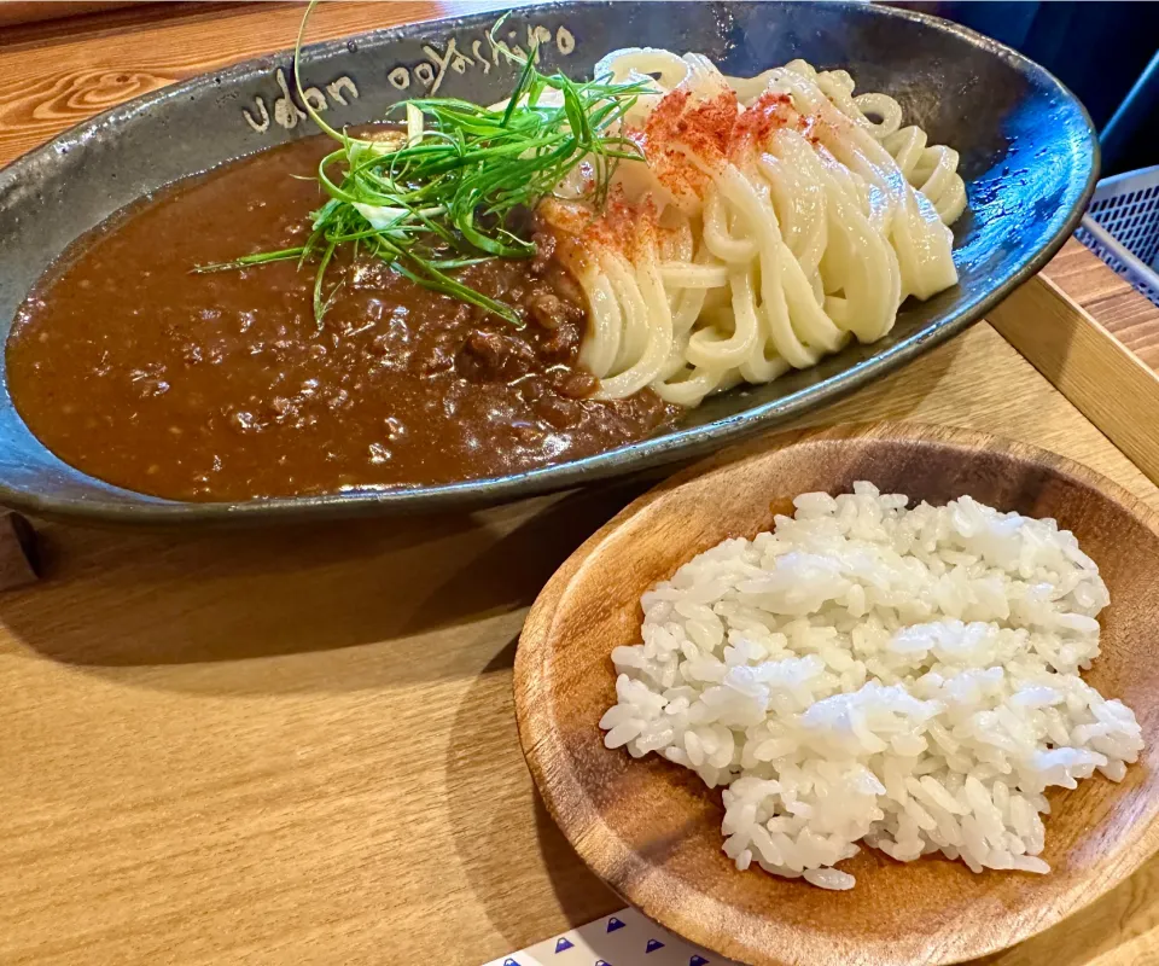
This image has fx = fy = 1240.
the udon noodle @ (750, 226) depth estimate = 347 mm.
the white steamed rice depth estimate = 268 mm.
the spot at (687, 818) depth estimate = 258 mm.
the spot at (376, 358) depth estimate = 328 mm.
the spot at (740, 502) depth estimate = 300 mm.
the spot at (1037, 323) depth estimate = 363 mm.
